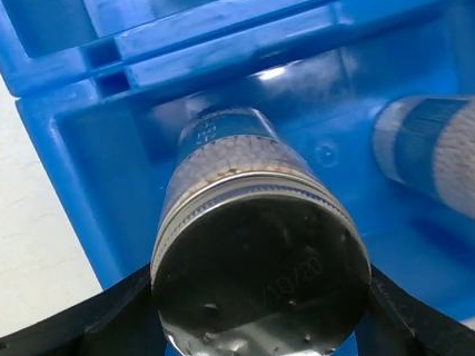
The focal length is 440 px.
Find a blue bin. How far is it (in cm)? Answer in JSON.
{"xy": [468, 17], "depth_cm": 24.7}
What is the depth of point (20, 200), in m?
0.28
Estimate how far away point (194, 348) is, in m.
0.09
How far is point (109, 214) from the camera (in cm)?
18.4
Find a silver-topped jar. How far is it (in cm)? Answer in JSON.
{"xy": [260, 269], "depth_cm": 10.6}
